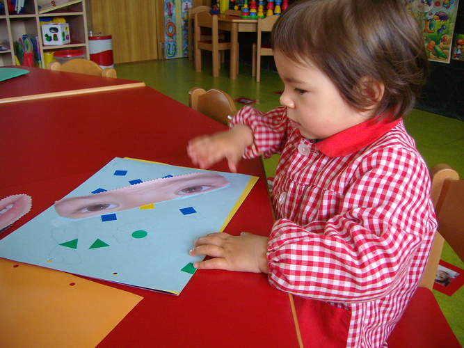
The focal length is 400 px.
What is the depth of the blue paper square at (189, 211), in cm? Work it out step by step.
Edge pixels: (181, 212), (195, 209)
Physical span ~ 2.3 cm
Span in the image = sqrt((195 - 181)**2 + (212 - 209)**2) = 14 px
Depth = focal length * physical span / span in the image = 400 * 2.3 / 14 = 65.7 cm
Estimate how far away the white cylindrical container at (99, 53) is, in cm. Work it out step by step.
Edge pixels: (102, 34), (102, 68)
Physical span ~ 34.5 cm
Span in the image = 68 - 34 = 34 px
Depth = focal length * physical span / span in the image = 400 * 34.5 / 34 = 405.9 cm
